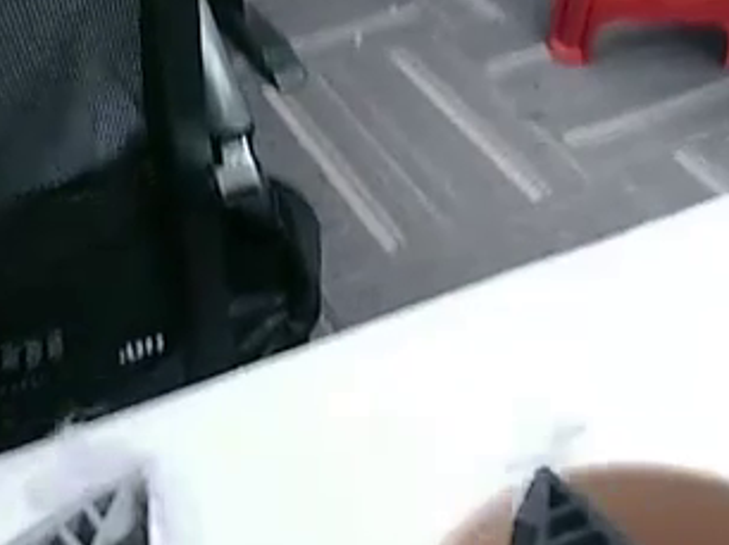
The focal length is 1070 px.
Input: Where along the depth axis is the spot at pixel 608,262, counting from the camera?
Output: From the viewpoint of this photo, the spot at pixel 608,262 is 0.503 m away.
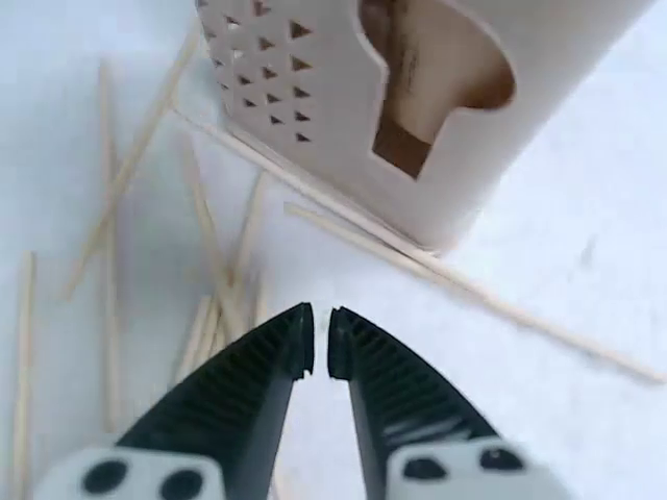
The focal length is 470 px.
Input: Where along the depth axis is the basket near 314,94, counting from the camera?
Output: From the viewpoint of this photo, the basket near 314,94 is 0.173 m away.
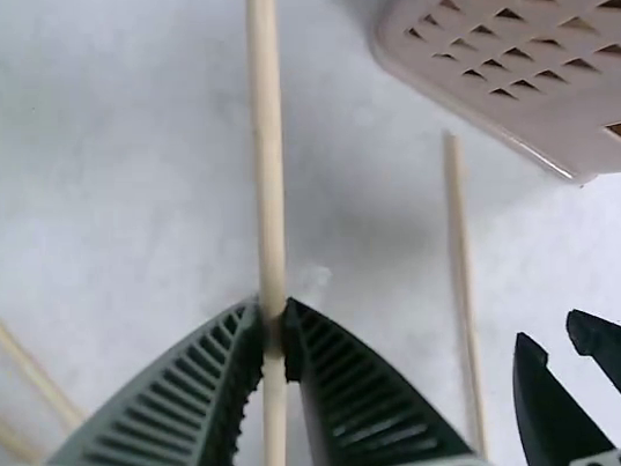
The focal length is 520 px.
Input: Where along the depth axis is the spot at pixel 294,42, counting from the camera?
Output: From the viewpoint of this photo, the spot at pixel 294,42 is 0.249 m away.
